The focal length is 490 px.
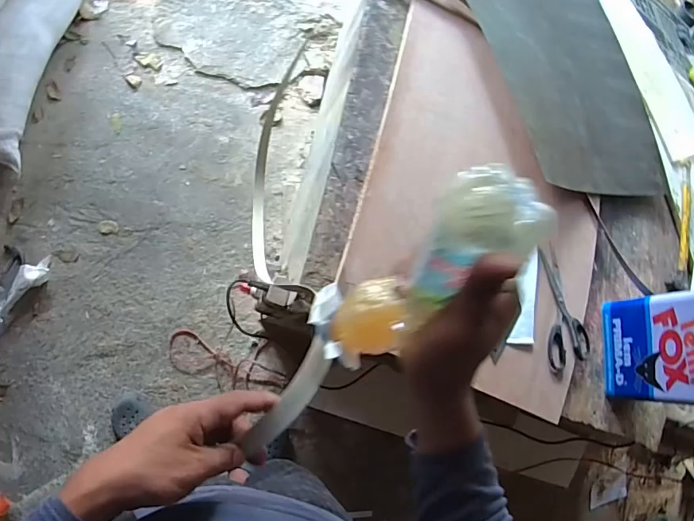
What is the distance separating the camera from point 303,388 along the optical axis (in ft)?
1.308

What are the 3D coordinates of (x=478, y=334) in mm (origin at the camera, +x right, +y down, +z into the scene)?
(82, 41, 291)

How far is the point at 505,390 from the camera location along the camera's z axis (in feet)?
2.255

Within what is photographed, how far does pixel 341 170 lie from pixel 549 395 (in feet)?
1.538

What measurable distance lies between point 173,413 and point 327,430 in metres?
1.137

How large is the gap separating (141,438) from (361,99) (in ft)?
1.940

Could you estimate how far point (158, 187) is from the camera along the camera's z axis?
4.545ft

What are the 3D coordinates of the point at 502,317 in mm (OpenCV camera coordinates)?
(100, 32, 298)

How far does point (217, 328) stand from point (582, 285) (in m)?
0.995

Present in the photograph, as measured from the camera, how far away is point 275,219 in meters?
1.449

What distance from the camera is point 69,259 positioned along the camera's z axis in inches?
50.43

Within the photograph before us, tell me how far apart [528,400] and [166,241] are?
108.3 cm

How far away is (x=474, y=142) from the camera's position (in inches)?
29.28

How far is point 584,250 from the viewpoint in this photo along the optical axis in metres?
0.796

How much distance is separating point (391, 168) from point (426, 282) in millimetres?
424

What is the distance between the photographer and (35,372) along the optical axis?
1.193 meters

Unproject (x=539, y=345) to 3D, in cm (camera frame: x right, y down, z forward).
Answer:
(31.3, 11.7, 73.0)

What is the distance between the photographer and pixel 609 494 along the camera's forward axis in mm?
1692
